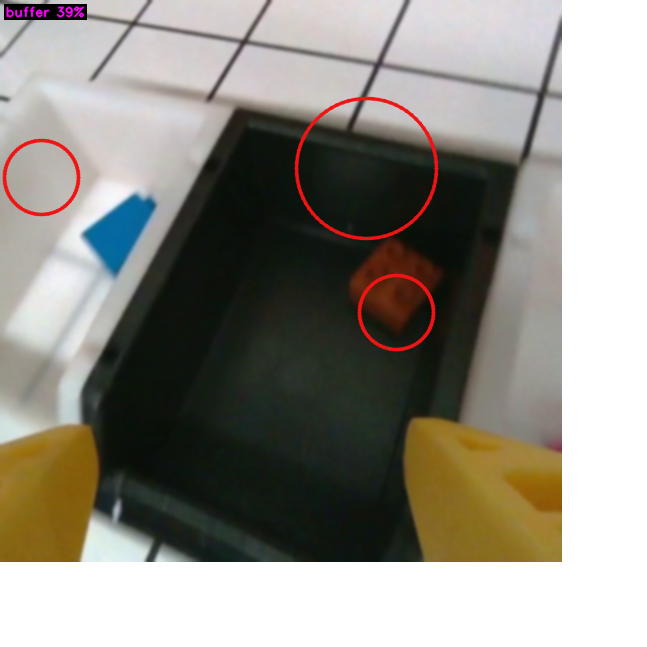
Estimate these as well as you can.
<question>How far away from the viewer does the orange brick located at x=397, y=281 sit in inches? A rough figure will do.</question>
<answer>9 inches</answer>
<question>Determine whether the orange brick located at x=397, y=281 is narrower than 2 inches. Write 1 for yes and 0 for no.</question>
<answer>1</answer>
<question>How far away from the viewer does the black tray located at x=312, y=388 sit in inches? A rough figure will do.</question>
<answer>9 inches</answer>
